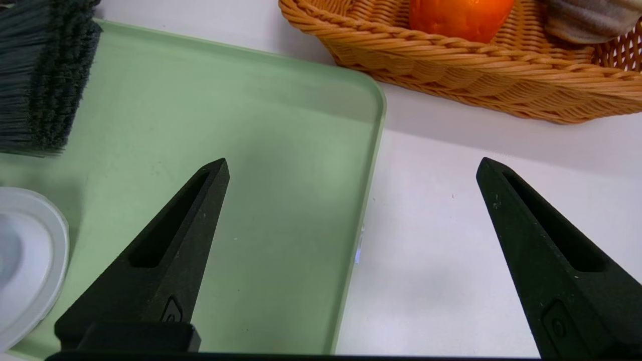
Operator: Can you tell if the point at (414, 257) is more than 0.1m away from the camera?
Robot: yes
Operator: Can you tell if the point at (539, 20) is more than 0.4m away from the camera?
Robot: no
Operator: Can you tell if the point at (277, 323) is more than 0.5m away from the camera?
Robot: no
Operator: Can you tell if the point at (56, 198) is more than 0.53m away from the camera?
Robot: no
